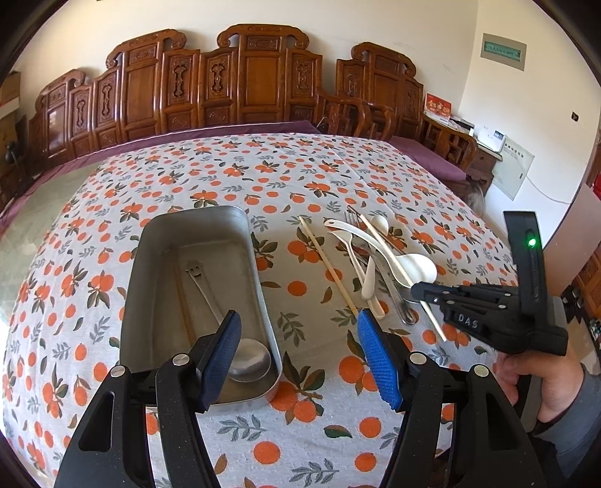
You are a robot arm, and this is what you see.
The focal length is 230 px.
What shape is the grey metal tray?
Rectangular with rounded corners
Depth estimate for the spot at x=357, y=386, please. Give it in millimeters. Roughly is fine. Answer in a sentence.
In camera coordinates, the spot at x=357, y=386 has a depth of 181 millimetres.
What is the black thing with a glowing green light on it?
A hand-held gripper
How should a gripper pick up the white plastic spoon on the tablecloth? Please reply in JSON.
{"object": "white plastic spoon", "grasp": "pinch across the handle", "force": "gentle", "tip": "move slowly so the nearby utensils are not dragged along"}
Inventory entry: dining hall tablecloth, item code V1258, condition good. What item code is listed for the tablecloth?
The tablecloth's item code is V1258.
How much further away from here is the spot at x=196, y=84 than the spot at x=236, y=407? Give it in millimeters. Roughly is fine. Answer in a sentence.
Depth-wise, the spot at x=196, y=84 exceeds the spot at x=236, y=407 by 773 millimetres.
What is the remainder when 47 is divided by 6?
The remainder is 5, since 6 times 7 is 42.
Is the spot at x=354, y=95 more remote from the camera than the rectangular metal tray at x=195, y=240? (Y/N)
Y
